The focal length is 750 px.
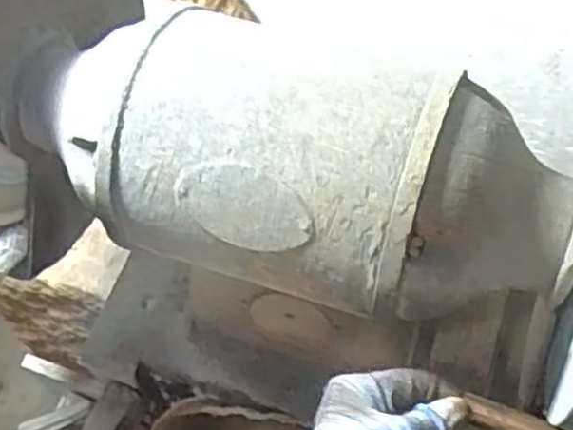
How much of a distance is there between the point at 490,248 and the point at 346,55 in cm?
13.7

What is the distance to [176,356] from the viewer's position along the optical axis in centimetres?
63.9

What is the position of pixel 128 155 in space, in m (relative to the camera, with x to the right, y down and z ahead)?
(-0.086, -0.033, 0.427)

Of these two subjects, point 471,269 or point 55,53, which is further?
point 55,53

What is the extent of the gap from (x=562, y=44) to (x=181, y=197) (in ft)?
2.455

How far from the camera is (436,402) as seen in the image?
43.2cm

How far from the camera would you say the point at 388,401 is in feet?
1.428

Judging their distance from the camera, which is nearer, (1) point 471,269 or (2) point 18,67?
(1) point 471,269

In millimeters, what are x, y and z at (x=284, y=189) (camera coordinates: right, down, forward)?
(0, -13, 401)

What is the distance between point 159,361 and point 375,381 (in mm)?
264

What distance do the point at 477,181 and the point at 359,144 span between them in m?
0.065

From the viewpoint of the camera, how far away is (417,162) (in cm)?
38.1

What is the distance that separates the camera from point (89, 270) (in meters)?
0.830

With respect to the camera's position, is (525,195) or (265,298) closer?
(525,195)

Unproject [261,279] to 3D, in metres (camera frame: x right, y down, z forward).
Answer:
(-0.014, 0.038, 0.449)

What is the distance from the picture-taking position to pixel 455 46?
103.8 cm

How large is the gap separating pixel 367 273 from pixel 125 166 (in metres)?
0.148

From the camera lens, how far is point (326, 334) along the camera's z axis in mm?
572

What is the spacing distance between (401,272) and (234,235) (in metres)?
0.097

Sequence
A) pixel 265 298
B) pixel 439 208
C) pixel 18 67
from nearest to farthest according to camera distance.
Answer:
pixel 439 208
pixel 18 67
pixel 265 298

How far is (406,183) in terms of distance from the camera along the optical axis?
38.0 centimetres

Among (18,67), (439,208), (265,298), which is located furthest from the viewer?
(265,298)

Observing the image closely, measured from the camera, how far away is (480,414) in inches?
17.20
